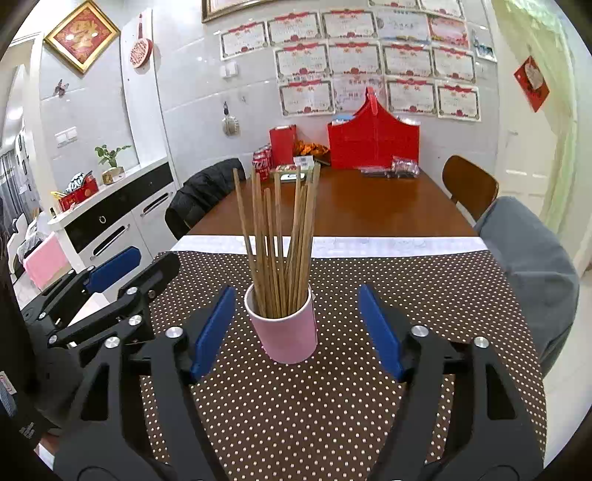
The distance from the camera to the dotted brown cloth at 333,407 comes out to 21.2 cm.
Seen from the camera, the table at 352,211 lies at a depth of 63.0 cm.
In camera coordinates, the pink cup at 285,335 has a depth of 23.9 cm.
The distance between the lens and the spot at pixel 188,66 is 99.2 cm.
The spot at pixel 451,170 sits 84.0 cm from the camera.
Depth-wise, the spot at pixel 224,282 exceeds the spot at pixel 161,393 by 39.0 cm.
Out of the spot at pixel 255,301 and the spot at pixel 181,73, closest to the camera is the spot at pixel 255,301.
